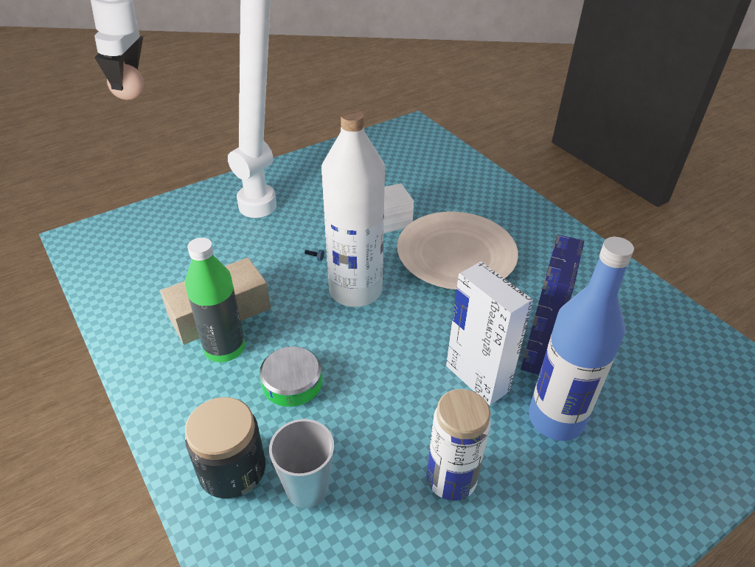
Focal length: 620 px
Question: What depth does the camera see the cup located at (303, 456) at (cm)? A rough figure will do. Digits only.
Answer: 76

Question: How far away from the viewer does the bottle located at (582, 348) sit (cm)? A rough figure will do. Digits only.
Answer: 69

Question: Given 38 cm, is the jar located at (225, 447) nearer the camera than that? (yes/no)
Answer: no

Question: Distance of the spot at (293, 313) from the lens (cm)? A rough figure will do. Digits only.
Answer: 98

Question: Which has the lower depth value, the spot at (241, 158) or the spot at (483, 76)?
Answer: spot at (241, 158)

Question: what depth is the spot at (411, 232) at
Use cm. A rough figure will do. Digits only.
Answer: 110

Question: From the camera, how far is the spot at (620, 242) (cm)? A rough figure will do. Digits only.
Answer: 64

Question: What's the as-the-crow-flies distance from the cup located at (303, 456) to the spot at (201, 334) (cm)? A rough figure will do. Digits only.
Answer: 24

